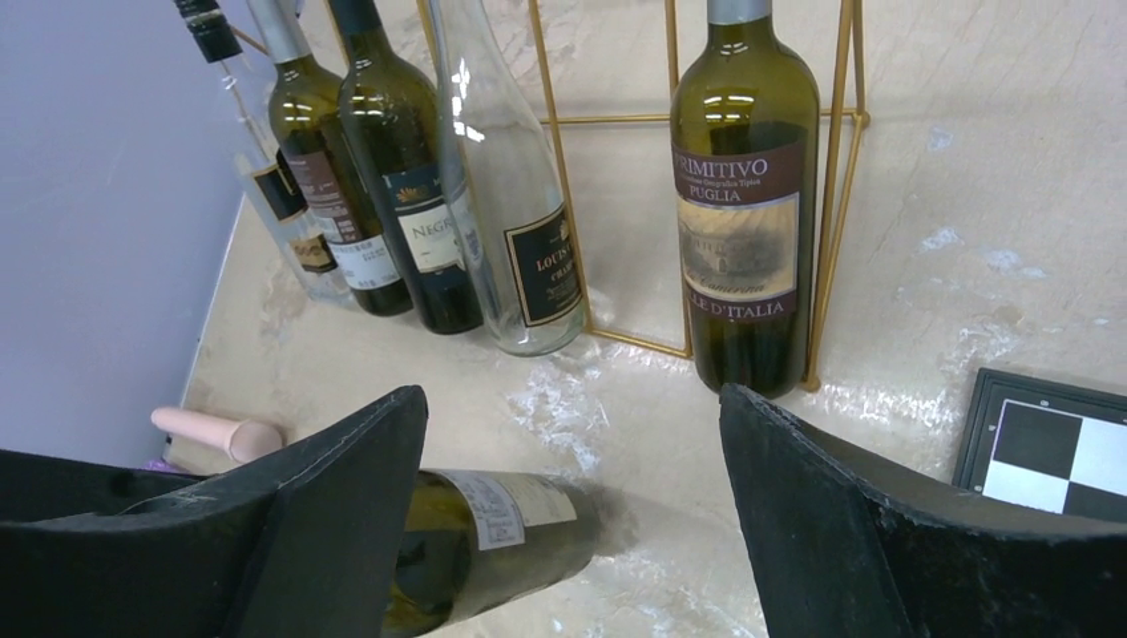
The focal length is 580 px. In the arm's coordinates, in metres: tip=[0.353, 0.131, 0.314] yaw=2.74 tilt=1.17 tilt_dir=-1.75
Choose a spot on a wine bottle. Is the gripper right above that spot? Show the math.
Wine bottle: at (744, 100)
Spot straight below the gripper: (770, 478)
Gap right in the image ≈ 0.039 m (as if seen from straight overhead; perspective puts the point's pixel left of the landing spot)
Gap up in the image ≈ 0.160 m
Image right, in the arm's axes = (cos(yaw), sin(yaw)) = (cos(2.74), sin(2.74)) = (-0.920, 0.391)
Image up, in the arm's axes = (-sin(yaw), cos(yaw)) = (-0.391, -0.920)
Move = gap right × image right + gap up × image up = 0.039 × (-0.920, 0.391) + 0.160 × (-0.391, -0.920) = (-0.098, -0.132) m
New position = tip + move = (0.353, 0.131) + (-0.098, -0.132) = (0.255, -0.001) m
Distance to move = √((-0.098)² + (-0.132)²) = 0.164 m
Lined up (within 0.02 m)? 0.164 ≥ 0.02, so no
